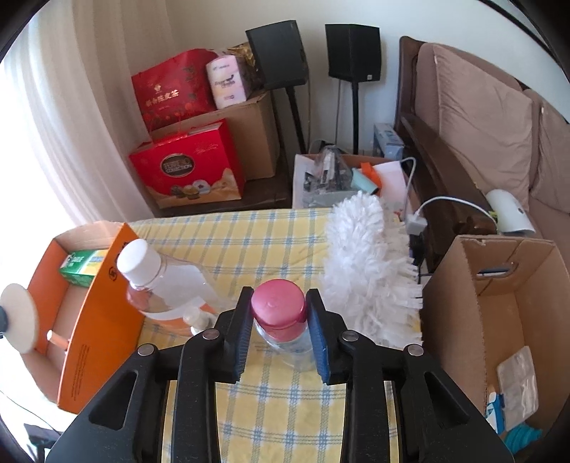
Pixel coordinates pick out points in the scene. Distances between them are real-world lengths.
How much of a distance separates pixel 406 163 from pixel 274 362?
0.704 m

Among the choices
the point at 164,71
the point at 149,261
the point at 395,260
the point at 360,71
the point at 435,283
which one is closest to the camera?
the point at 149,261

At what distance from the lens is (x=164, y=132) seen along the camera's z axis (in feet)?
1.830

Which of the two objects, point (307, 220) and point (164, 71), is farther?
point (164, 71)

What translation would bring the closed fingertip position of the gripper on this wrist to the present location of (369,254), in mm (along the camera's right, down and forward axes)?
(80, -20, 57)

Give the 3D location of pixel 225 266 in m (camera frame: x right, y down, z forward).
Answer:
(-0.069, 0.039, 0.279)

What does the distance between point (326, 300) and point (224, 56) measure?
656mm

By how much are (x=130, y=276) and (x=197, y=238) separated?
0.207 meters

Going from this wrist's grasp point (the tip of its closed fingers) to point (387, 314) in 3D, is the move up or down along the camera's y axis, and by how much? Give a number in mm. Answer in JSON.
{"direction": "down", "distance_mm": 26}

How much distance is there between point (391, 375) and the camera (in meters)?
0.062

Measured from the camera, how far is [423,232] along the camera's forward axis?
42.7cm

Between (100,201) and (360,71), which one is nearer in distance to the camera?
(100,201)

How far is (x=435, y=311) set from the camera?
207mm

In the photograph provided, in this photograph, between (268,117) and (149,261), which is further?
(268,117)

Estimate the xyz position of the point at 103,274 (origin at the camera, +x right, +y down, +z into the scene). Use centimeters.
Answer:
(-18.9, 4.1, 18.1)

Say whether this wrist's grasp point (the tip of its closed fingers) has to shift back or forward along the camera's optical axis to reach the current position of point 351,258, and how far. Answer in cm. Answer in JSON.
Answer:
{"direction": "forward", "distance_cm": 6.5}

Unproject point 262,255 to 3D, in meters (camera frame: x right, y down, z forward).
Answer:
(-0.020, 0.024, 0.282)

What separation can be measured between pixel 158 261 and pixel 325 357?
0.118 metres

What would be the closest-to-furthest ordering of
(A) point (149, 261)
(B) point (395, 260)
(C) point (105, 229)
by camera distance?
(A) point (149, 261), (B) point (395, 260), (C) point (105, 229)

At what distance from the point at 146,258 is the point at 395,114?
102.6 centimetres

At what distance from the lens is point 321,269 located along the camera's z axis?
10.04 inches

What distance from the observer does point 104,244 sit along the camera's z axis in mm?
279

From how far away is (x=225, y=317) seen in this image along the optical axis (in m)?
0.091

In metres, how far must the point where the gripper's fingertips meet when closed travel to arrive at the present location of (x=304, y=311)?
0.027

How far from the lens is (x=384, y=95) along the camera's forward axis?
714mm

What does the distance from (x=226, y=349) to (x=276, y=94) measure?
877 mm

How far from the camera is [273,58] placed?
48.8 cm
